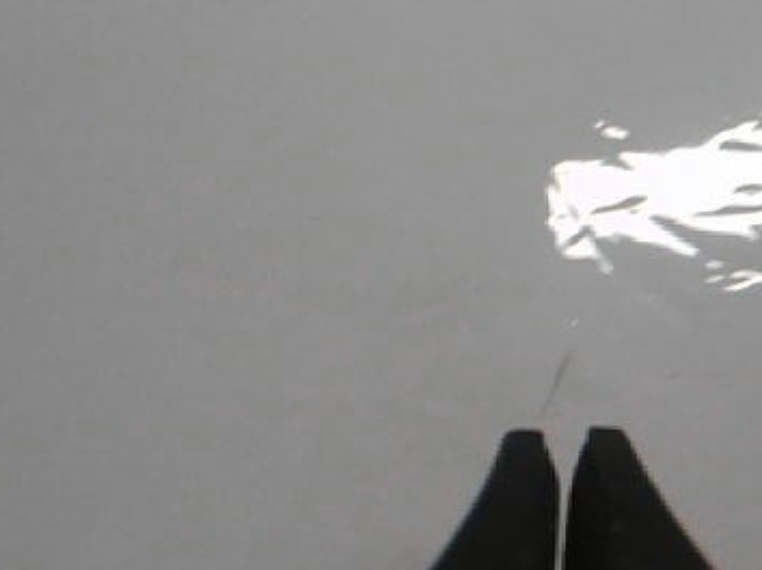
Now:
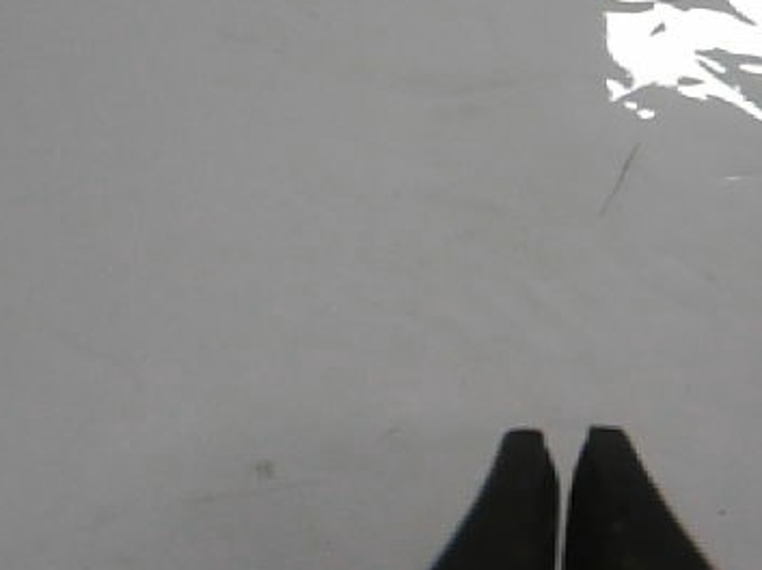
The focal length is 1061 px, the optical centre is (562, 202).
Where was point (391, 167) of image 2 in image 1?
[340, 385]
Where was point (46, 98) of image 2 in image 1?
[8, 336]
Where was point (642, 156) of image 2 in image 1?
[574, 365]
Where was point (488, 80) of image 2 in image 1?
[429, 297]
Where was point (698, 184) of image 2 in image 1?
[627, 386]
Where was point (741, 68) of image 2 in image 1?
[660, 273]
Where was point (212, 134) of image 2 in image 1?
[168, 363]
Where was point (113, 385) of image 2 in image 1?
out of view
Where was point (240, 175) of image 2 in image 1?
[195, 401]
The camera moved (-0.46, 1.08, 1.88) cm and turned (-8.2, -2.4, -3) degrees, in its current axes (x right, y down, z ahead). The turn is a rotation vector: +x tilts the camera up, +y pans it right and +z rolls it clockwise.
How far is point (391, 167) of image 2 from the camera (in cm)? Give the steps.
Match in image 1: (340, 385)
Lens distortion: small
Without the rotation = (340, 385) rotated by (8.2, 2.4, 3) degrees = (384, 220)
Shift in y = 220 − 167 = 53 px
Pixels from centre = 220 − 202 = 18 px
Depth = (focal length × move down − pixels from centre × move ahead) / shift = (1061 × 1.08 − 18 × 1.88) / 53 = (1145.88 − 33.84) / 53 = 1112.04 / 53 = 21.0 cm
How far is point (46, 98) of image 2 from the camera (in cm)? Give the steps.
Match in image 1: (8, 336)
Lens distortion: small
Without the rotation = (8, 336) rotated by (8.2, 2.4, 3) degrees = (64, 155)
Shift in y = 155 − 98 = 57 px
Pixels from centre = 155 − 202 = -47 px
Depth = (focal length × move down − pixels from centre × move ahead) / shift = (1061 × 1.08 − (-47) × 1.88) / 57 = (1145.88 − (-88.36)) / 57 = 1234.24 / 57 = 21.7 cm
